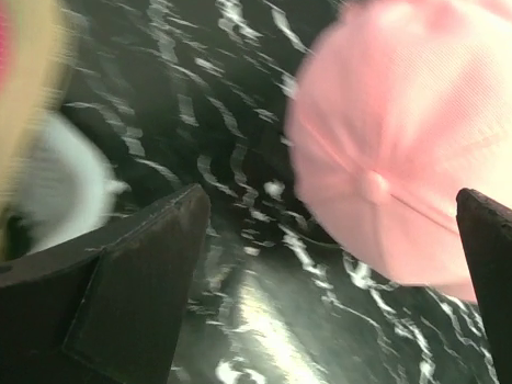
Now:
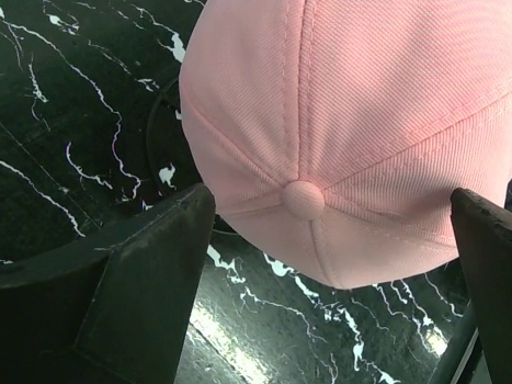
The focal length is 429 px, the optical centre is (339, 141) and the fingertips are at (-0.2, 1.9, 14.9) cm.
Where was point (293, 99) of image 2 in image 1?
[373, 110]
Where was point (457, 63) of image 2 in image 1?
[499, 96]
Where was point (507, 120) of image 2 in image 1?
out of view
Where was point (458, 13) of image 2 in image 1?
[504, 61]
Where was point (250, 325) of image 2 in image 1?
[329, 325]
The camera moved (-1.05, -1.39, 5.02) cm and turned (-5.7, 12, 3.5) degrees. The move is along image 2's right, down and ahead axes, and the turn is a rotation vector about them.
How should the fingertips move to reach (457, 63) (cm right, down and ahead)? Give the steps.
In image 1: (499, 96)
Lens distortion: small
With the camera's turn undone = (499, 96) rotated by (5.7, -12, -3.5) degrees = (400, 49)
Parallax in x = 400 - 457 = -57 px
Pixels from centre = 400 - 339 = 61 px
Depth = (focal length * move right - pixels from centre * move ahead) / parallax = (429 * (-1.05) - 61 * 5.02) / (-57) = (-450.45 - 306.22) / (-57) = -756.67 / (-57) = 13.3 cm
Right of the camera = (x - centre x) * depth / focal length = (457 - 339) * 13.3 / 429 = 3.7 cm
Down from the camera = (y - centre y) * depth / focal length = (63 - 141) * 13.3 / 429 = -2.4 cm
From the fingertips = (right, down, depth) - fingertips = (3.7, -2.4, 13.3) - (-0.2, 1.9, 14.9) = (3.9, -4.3, -1.6) cm
If I closed now, would that point be between the fingertips? no
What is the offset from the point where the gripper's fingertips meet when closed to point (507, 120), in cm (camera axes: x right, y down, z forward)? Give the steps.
In image 1: out of view, so can't triangulate
Depth by eye: about 14.5 cm
Right of the camera = (x - centre x) * depth / focal length = (507 - 339) * 14.5 / 429 = 5.7 cm
Down from the camera = (y - centre y) * depth / focal length = (120 - 141) * 14.5 / 429 = -0.7 cm
From the fingertips = (right, down, depth) - fingertips = (5.7, -0.7, 14.5) - (-0.2, 1.9, 14.9) = (5.9, -2.6, -0.4) cm
If I closed now, would that point be between the fingertips? no
